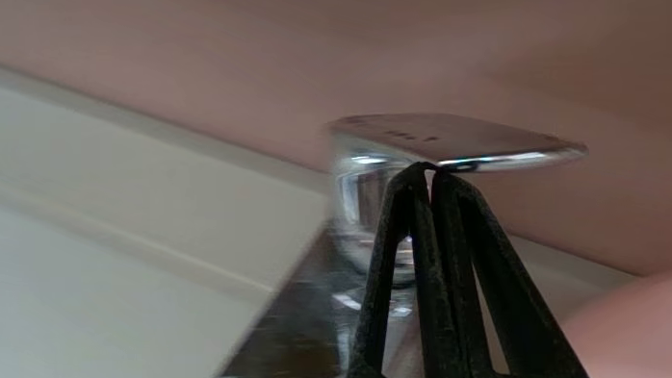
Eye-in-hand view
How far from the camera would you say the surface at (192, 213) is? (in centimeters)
It's roughly 30.9 cm from the lens.
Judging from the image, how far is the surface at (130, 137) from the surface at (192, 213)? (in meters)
It comes to 0.046 m.
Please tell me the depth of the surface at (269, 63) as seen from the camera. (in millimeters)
259 mm from the camera.
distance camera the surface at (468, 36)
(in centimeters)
21.5 cm or so.
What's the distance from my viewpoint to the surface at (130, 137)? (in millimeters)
Looks like 306 mm.
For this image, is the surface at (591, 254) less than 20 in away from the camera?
yes
